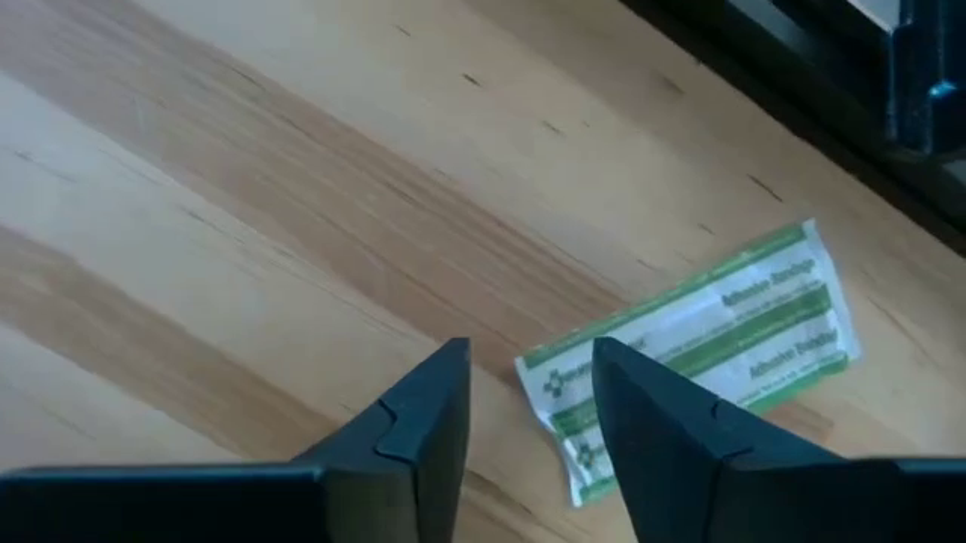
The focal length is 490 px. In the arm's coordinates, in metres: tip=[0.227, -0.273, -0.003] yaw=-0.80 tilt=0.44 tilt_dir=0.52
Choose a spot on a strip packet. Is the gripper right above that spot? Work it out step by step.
Strip packet: at (710, 347)
Where the gripper would land: (530, 352)
Error right in the image ≈ 0.048 m
Error up in the image ≈ 0.001 m
Image right, in the arm's axes = (cos(yaw), sin(yaw)) = (cos(-0.80), sin(-0.80)) = (0.697, -0.717)
Image up, in the arm's axes = (-sin(yaw), cos(yaw)) = (0.717, 0.697)
Move = error right × image right + error up × image up = 0.048 × (0.697, -0.717) + 0.001 × (0.717, 0.697) = (0.034, -0.034) m
Target = tip + move = (0.227, -0.273) + (0.034, -0.034) = (0.261, -0.307) m
Distance to move = √(0.034² + (-0.034)²) = 0.048 m
Lined up (within 0.02 m)? 0.048 ≥ 0.02, so no
